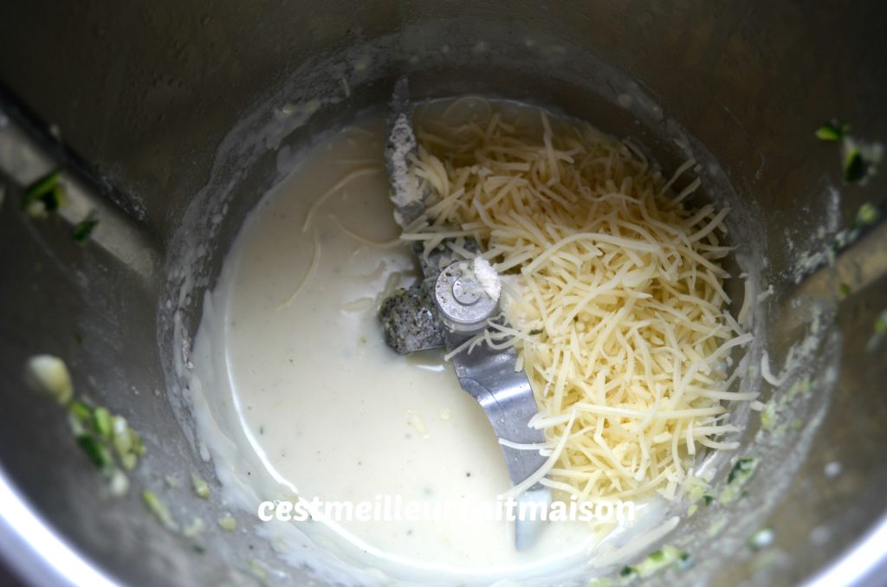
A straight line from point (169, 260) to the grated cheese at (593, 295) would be 9.6 centimetres long.
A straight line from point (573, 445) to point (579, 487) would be 1.0 centimetres long.
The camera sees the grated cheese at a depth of 22.4 centimetres.
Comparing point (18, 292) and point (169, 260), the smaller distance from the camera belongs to point (18, 292).
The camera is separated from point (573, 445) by 22.1 centimetres.
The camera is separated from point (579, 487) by 22.4 centimetres.
